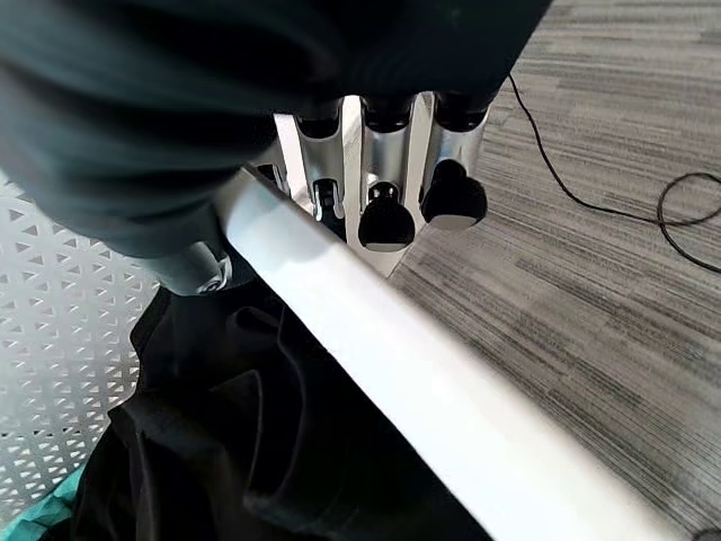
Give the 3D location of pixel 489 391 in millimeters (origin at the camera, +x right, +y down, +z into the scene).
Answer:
(27, 19, 66)

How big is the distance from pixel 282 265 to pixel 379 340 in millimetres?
32

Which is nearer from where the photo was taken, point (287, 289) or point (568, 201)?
point (287, 289)

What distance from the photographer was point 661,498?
56.8 cm

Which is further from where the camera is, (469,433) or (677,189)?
(677,189)

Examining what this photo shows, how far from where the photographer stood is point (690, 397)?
23.44 inches

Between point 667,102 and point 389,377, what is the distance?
1.088 meters

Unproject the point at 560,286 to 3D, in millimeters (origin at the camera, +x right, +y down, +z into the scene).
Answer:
(454, -1, 748)

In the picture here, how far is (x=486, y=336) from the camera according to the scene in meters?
0.795

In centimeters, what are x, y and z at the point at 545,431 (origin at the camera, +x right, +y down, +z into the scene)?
(3.5, 2.5, 6.2)

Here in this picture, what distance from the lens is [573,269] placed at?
74.8 cm

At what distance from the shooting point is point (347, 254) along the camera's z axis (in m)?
0.085

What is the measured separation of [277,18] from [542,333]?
2.683 feet

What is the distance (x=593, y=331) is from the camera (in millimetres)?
696

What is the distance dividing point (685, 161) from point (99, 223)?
40.70 inches

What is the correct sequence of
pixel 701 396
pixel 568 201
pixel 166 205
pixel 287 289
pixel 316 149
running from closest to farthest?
pixel 166 205 → pixel 287 289 → pixel 316 149 → pixel 701 396 → pixel 568 201

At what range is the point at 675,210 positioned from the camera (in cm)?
70.7

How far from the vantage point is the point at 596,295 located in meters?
0.714

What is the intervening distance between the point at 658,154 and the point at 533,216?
27.0 centimetres

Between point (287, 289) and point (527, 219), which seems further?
point (527, 219)

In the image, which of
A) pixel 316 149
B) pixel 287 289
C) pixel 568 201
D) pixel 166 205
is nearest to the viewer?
pixel 166 205

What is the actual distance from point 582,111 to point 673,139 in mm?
196

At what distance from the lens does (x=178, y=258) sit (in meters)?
0.085
